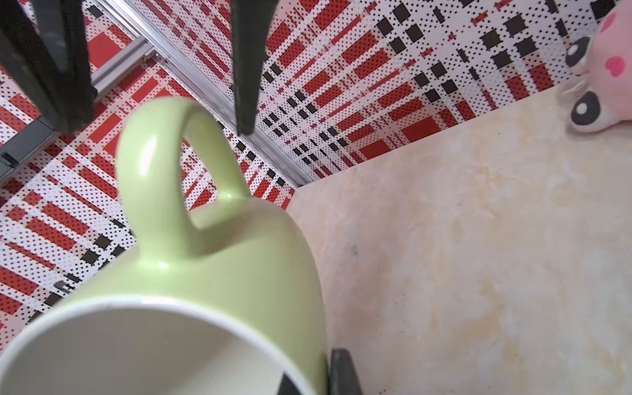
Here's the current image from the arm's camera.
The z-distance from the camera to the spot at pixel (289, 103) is 26 inches.
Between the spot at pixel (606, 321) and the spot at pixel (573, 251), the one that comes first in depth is the spot at pixel (606, 321).
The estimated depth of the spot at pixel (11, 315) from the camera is 19 inches.
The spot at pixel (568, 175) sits 11 inches from the camera.
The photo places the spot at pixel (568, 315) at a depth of 9 inches.
